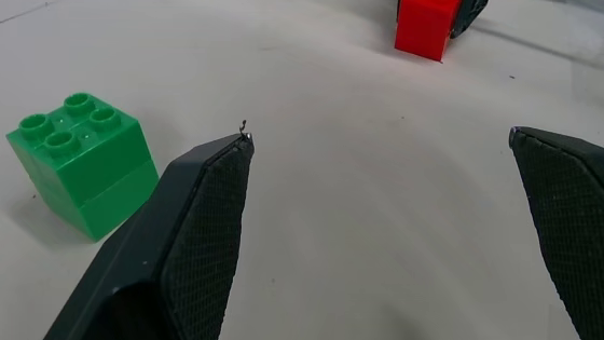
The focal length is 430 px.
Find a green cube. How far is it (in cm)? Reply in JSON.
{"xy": [84, 155], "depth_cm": 14.2}
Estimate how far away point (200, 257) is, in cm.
6.9
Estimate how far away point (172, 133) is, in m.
0.206
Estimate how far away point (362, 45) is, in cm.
28.0
